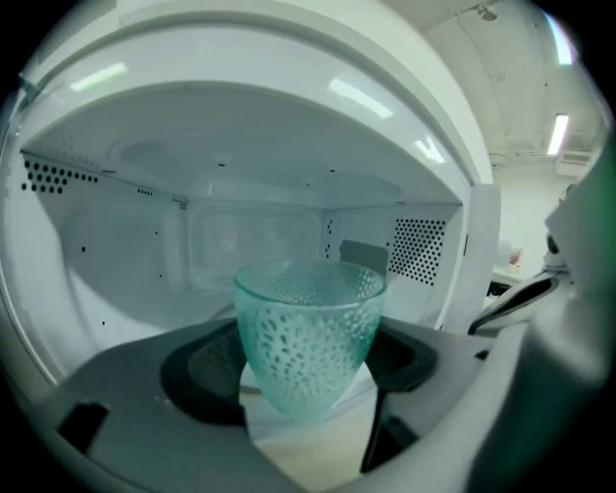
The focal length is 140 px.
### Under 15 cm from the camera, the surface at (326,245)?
No

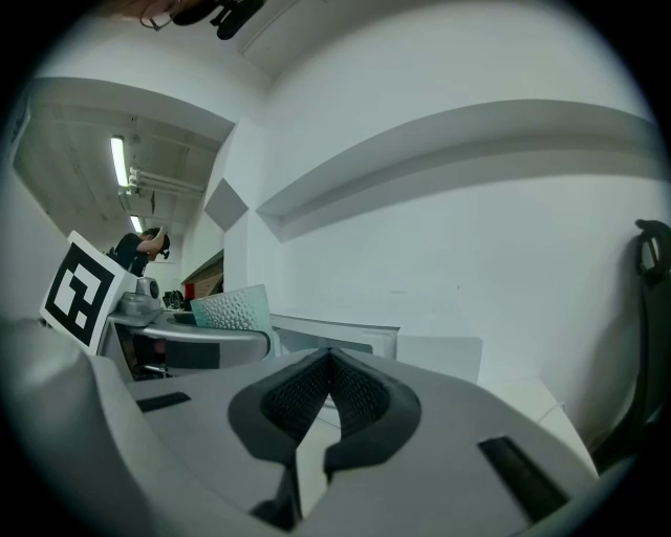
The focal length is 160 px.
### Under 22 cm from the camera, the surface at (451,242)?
No

